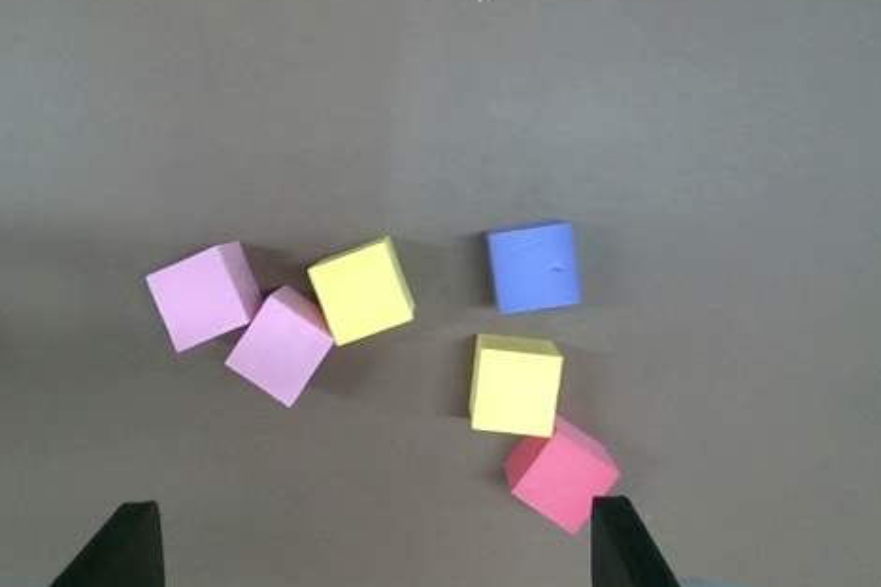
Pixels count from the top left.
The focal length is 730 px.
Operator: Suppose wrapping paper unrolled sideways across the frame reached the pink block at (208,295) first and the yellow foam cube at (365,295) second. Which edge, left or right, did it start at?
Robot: left
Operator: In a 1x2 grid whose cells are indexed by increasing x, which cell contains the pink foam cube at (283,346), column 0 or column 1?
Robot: column 0
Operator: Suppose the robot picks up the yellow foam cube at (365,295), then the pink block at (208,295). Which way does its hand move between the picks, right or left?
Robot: left
